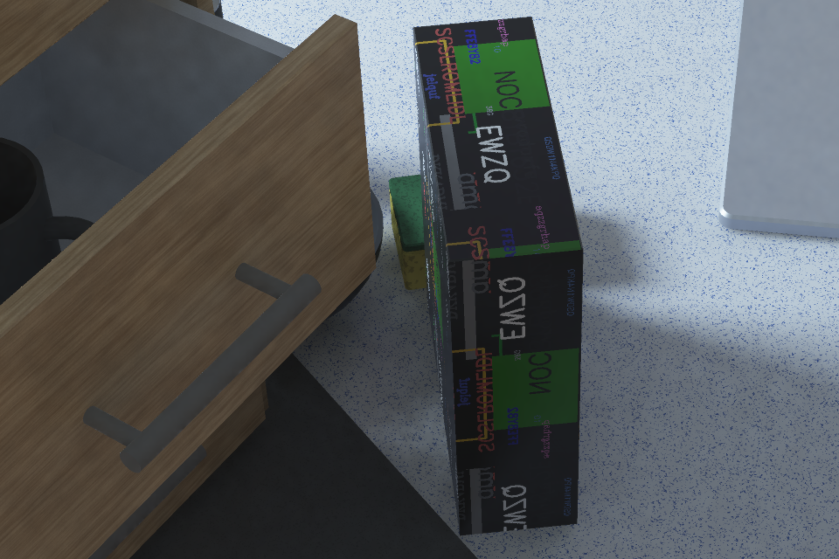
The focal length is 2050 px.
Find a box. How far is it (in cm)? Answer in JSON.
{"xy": [500, 274], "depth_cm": 95.0}
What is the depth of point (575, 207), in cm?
126.1
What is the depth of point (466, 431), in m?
1.02
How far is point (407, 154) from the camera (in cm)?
130.3
